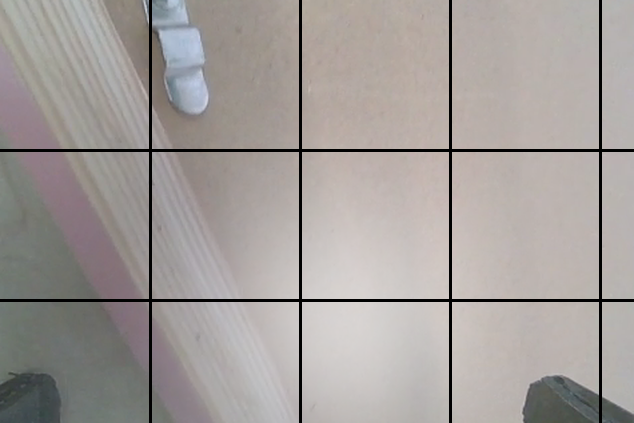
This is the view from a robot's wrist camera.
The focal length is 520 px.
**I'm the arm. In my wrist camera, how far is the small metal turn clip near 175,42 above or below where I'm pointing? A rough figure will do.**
58 mm up relative to the gripper axis.

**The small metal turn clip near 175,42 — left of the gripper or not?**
yep

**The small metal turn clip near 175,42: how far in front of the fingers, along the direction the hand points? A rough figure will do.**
44 mm or so.

